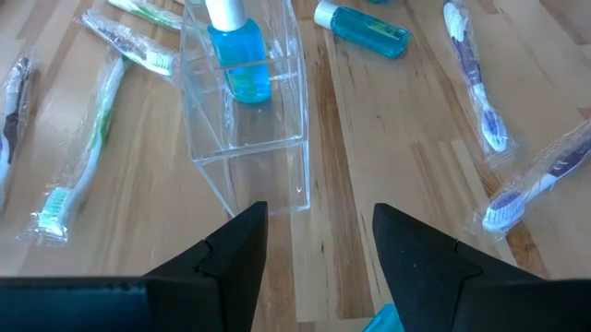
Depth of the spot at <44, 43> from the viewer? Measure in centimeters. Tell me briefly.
The z-distance from the camera to the spot at <44, 43> is 32.3 cm.

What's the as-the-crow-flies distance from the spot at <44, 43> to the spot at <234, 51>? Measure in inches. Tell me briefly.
From the spot at <44, 43> to the spot at <234, 51> it is 10.5 in.

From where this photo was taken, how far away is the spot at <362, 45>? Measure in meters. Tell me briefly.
The camera sees the spot at <362, 45> at a depth of 0.279 m.

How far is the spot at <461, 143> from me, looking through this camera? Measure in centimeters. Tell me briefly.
The spot at <461, 143> is at a depth of 22.2 cm.

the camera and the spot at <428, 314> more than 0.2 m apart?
No

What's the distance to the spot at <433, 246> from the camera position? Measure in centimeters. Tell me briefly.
In camera coordinates, the spot at <433, 246> has a depth of 7.1 cm.

